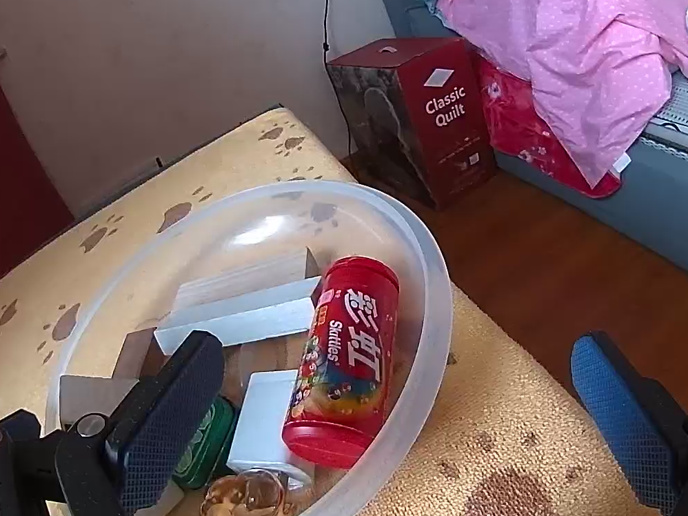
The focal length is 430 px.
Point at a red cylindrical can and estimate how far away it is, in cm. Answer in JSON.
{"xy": [338, 399], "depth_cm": 12.7}
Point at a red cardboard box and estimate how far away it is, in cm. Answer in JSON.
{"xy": [407, 96], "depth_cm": 121.9}
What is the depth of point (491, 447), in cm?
13.1
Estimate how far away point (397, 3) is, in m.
1.552
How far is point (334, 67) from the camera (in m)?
1.462
